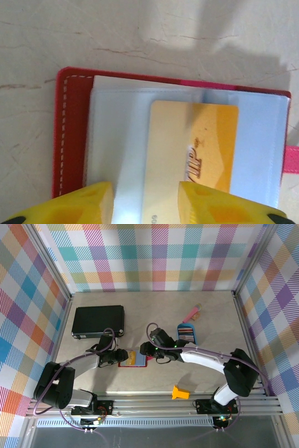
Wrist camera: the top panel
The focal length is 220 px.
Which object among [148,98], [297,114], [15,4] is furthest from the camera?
[297,114]

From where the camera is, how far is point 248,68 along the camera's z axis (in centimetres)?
14.1

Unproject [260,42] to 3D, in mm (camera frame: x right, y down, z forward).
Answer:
(73, -46, 144)

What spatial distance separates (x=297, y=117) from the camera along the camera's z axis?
17.8 centimetres

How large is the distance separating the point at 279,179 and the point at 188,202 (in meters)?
0.110

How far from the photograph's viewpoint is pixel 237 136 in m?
0.130

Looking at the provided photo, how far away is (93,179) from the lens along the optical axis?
92 mm

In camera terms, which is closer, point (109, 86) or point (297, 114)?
point (109, 86)

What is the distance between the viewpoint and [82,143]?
9.0 cm

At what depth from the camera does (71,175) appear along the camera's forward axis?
89 mm

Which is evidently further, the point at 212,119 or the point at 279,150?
the point at 279,150

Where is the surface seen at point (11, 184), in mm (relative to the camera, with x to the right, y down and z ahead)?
(-52, 28, 81)

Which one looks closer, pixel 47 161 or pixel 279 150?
pixel 47 161

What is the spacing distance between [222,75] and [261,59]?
0.038 meters

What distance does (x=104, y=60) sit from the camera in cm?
9.3

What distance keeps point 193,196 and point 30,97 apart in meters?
0.070

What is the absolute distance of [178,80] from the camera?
0.365ft

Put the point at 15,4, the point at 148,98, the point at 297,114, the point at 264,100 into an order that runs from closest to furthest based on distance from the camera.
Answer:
the point at 15,4 → the point at 148,98 → the point at 264,100 → the point at 297,114

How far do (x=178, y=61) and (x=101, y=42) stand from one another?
4.2 centimetres

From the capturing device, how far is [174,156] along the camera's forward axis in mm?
107

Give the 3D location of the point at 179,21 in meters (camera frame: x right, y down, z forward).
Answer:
(0.015, -0.046, 0.110)

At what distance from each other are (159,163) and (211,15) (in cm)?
8.4

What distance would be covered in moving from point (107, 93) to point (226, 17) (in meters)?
0.086
